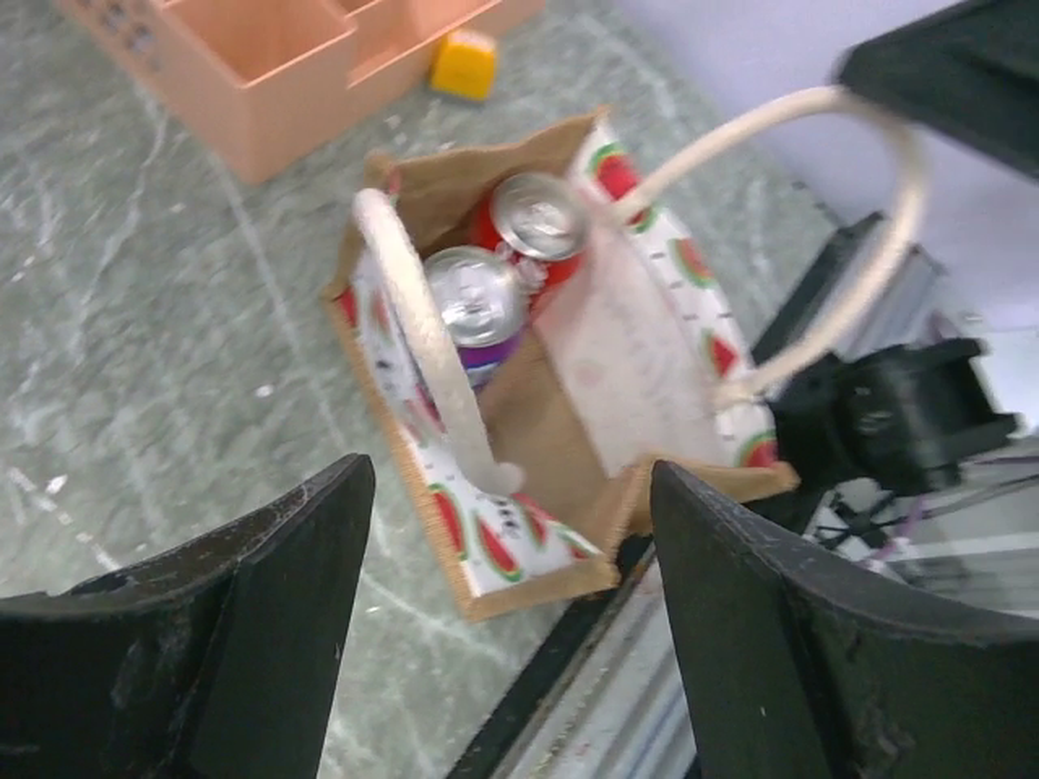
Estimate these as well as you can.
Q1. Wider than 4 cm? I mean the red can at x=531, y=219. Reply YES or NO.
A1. YES

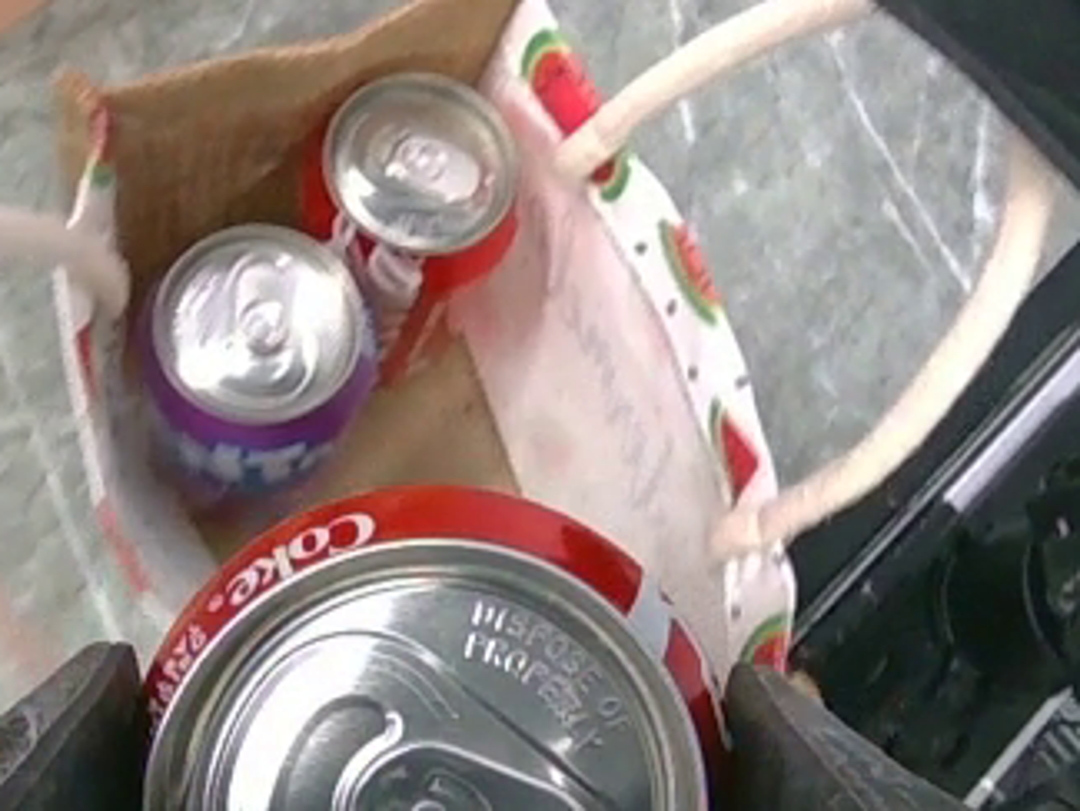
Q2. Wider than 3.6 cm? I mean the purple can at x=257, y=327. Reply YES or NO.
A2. YES

